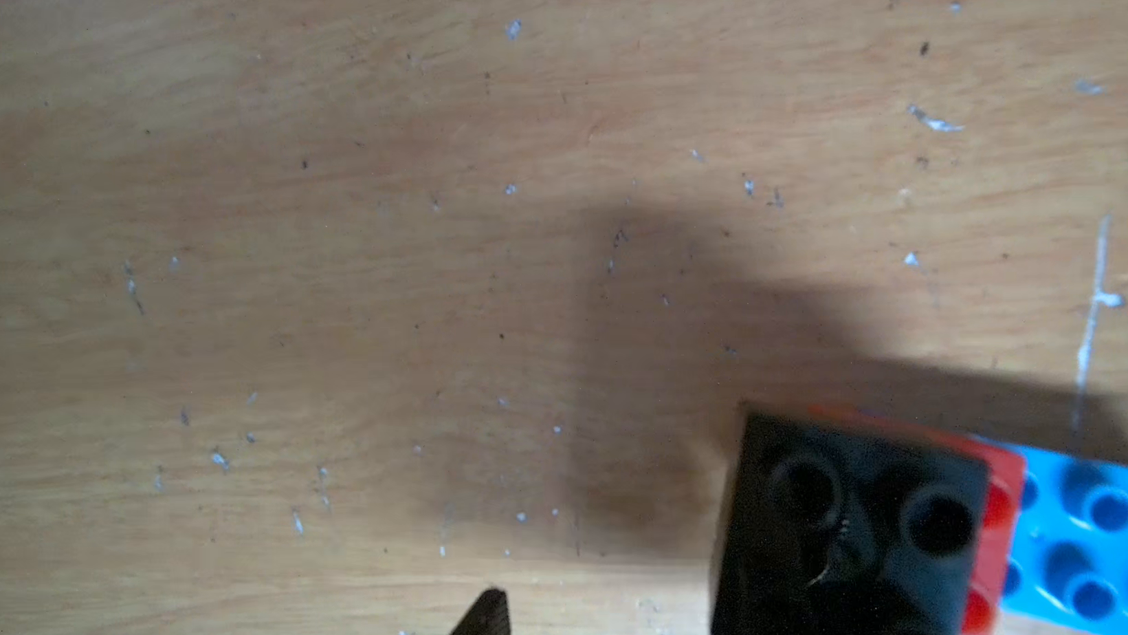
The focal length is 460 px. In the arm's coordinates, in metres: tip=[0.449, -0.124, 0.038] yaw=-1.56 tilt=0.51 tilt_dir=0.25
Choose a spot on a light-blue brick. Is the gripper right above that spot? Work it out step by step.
Light-blue brick: at (1127, 545)
Where the gripper would land: (639, 552)
Error right in the picture ≈ 0.098 m
Error up in the picture ≈ 0.014 m
Picture right, in the arm's axes = (cos(yaw), sin(yaw)) = (cos(-1.56), sin(-1.56)) = (0.011, -1.000)
Picture up, in the arm's axes = (-sin(yaw), cos(yaw)) = (1.000, 0.011)
Move = error right × picture right + error up × picture up = 0.098 × (0.011, -1.000) + 0.014 × (1.000, 0.011) = (0.015, -0.098) m
Target = tip + move = (0.449, -0.124) + (0.015, -0.098) = (0.464, -0.222) m
Distance to move = √(0.015² + (-0.098)²) = 0.099 m
Lined up (within 0.02 m)? 0.099 ≥ 0.02, so no
